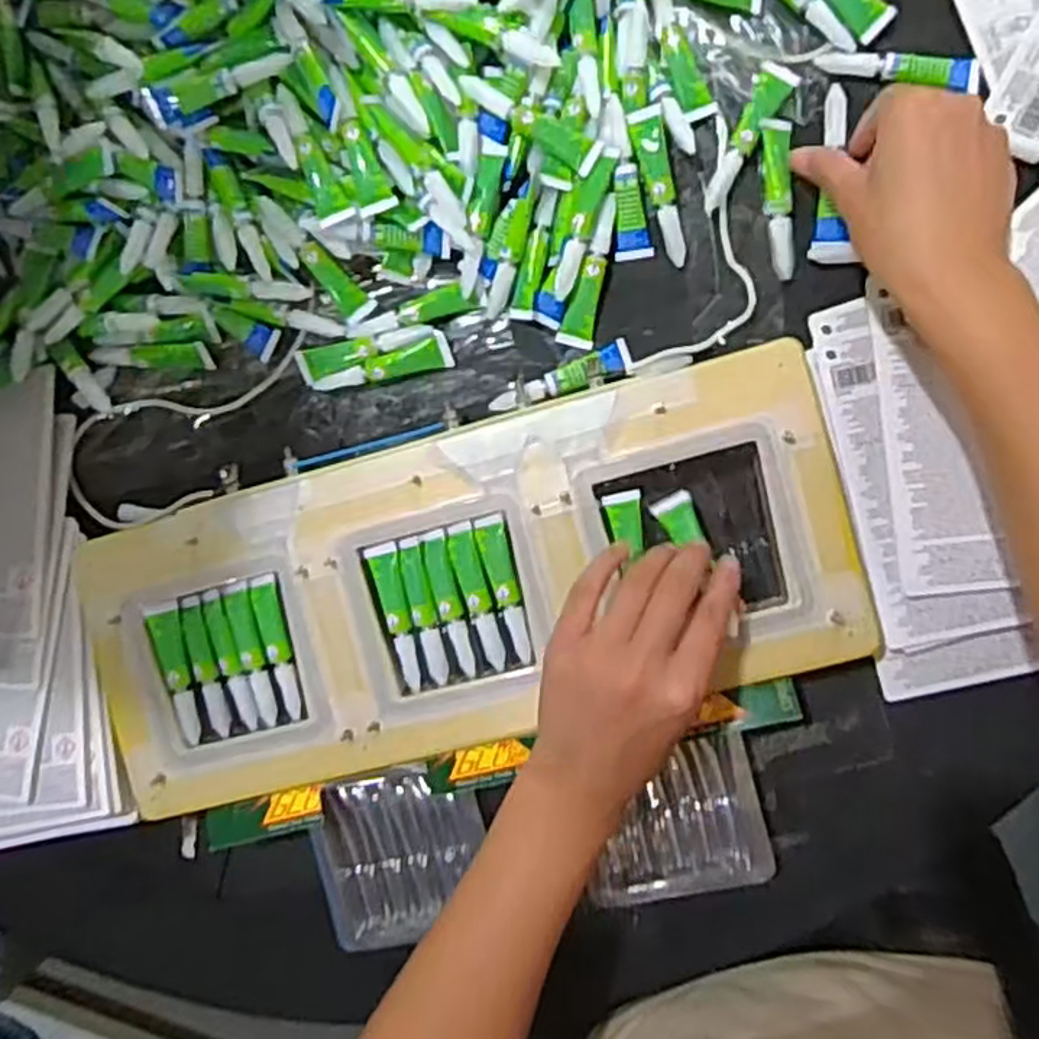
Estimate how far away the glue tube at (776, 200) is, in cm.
48.6
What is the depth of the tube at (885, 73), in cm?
47.0
